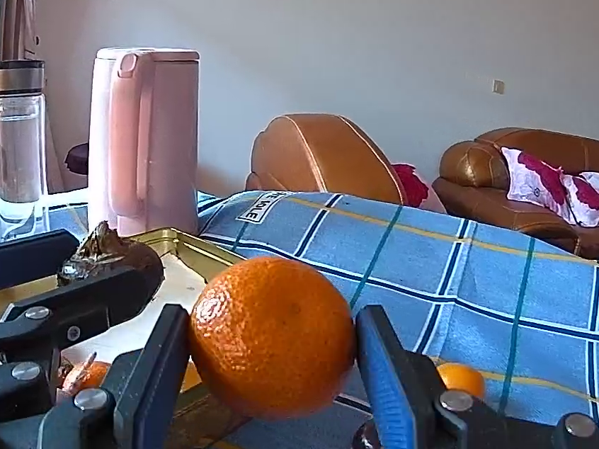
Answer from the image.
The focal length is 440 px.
Operator: the orange @ <270, 324> how wide
1. 0.04 m
2. 0.07 m
Robot: 1
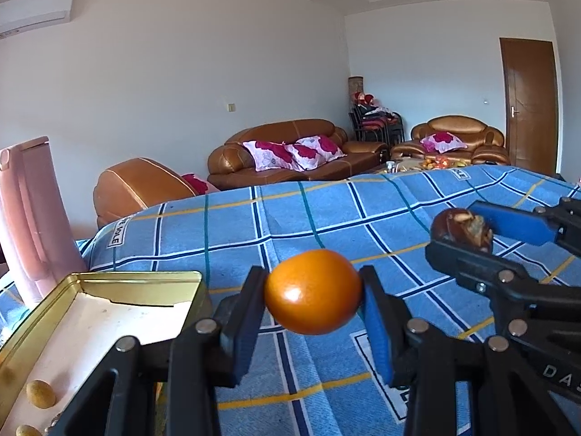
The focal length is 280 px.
Operator: the big orange @ <313, 291> how wide
1. 0.16 m
2. 0.08 m
3. 0.04 m
4. 0.35 m
Robot: 3
